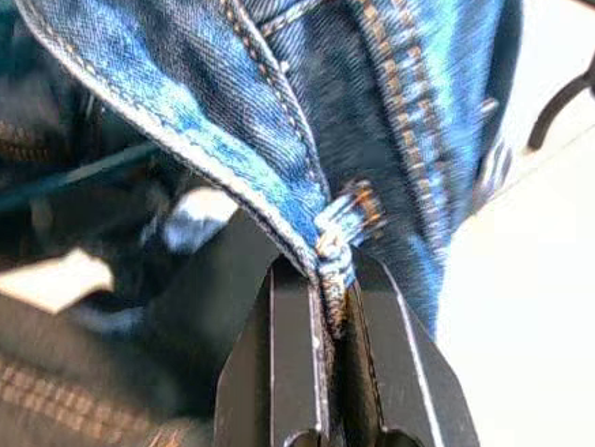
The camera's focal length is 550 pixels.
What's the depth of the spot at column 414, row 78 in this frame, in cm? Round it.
The spot at column 414, row 78 sits about 11 cm away.

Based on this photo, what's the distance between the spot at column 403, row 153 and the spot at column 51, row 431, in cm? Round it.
I get 11 cm.

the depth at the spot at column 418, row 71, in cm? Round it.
11 cm from the camera.

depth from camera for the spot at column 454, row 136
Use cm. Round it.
The camera is 12 cm from the spot at column 454, row 136.

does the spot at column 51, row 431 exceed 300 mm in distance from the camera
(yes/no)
no

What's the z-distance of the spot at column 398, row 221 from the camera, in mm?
About 113 mm from the camera.

